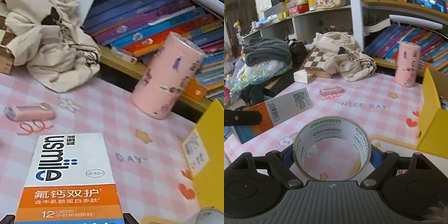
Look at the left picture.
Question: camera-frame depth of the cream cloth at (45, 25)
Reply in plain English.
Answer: That's 478 mm.

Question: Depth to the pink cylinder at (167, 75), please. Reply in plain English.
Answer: Looks like 581 mm.

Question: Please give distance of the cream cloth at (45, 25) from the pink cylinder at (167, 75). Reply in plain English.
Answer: My estimate is 244 mm.

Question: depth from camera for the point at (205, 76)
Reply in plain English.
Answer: 764 mm from the camera.

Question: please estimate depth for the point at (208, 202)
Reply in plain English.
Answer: That's 444 mm.

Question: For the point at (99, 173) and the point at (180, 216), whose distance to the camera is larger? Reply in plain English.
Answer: Farther: the point at (180, 216)

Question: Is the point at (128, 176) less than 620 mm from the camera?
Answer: Yes

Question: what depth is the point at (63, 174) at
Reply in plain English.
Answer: It's roughly 151 mm from the lens.

